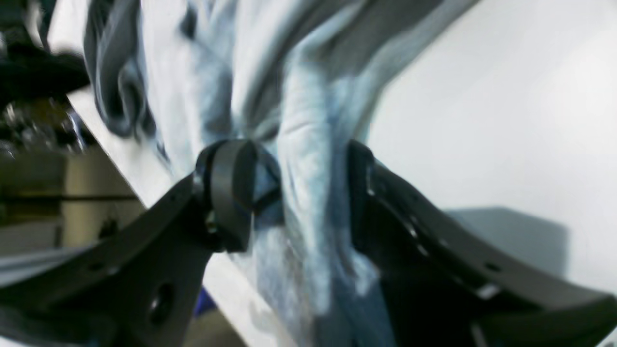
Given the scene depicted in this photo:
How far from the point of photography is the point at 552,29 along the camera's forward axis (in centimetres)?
6.6

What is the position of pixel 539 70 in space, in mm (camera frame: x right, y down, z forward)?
(60, -27, 68)

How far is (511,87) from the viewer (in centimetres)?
7.2

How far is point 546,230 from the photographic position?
0.070 meters

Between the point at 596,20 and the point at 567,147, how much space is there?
0.030m

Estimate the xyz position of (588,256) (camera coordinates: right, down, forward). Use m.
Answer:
(0.070, 0.021, 0.065)

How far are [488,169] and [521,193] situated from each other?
0.40 inches

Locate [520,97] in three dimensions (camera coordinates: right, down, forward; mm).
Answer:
(57, -21, 71)

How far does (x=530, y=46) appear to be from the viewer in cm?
6.9

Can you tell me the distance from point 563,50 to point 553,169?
3.0cm

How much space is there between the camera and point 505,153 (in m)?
0.073

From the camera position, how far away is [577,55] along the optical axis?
0.063 metres

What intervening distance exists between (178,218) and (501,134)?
0.092 m

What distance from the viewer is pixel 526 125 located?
2.75 inches

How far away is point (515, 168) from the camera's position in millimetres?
72

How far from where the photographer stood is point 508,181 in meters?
0.073
